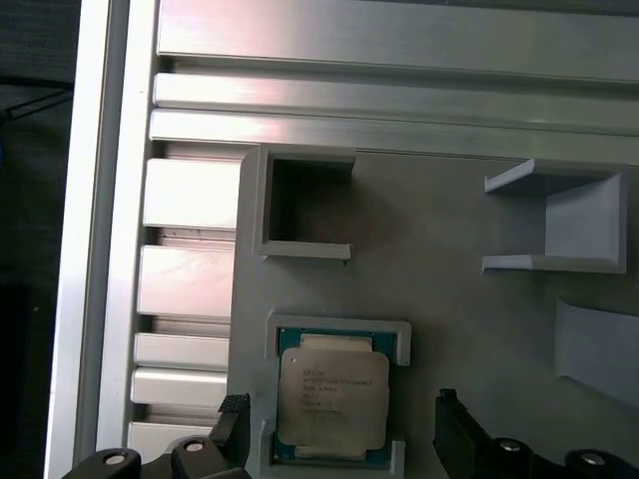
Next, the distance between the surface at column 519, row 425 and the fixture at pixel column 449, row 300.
approx 6.1 cm
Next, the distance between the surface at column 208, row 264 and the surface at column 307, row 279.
approx 4.5 cm
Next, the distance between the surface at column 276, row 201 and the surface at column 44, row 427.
approx 118.9 cm
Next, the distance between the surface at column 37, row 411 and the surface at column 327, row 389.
approx 117.1 cm
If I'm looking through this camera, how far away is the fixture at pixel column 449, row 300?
It's 16.9 cm away.
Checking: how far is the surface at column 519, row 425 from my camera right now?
The surface at column 519, row 425 sits about 16.7 cm away.
